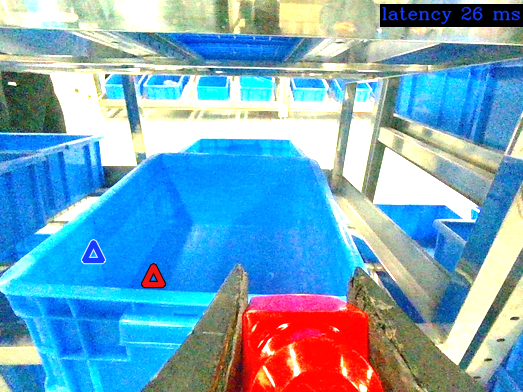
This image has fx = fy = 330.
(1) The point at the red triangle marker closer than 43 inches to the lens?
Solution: yes
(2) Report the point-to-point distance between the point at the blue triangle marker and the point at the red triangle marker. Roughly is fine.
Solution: My estimate is 7 inches.
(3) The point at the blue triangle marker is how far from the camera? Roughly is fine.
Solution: Estimated at 16 inches.
